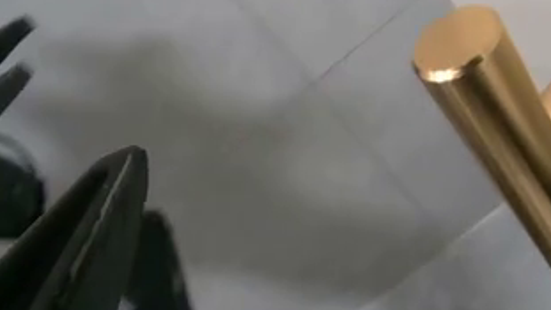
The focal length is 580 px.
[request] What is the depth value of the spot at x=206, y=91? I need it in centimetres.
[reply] 66.5
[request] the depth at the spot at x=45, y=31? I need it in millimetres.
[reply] 603
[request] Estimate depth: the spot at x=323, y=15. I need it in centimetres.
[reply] 62.8
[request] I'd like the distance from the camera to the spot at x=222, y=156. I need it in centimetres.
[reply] 72.8
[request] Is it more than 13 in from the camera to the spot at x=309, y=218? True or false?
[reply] true
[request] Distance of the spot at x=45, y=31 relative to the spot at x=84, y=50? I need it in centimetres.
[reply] 3.9
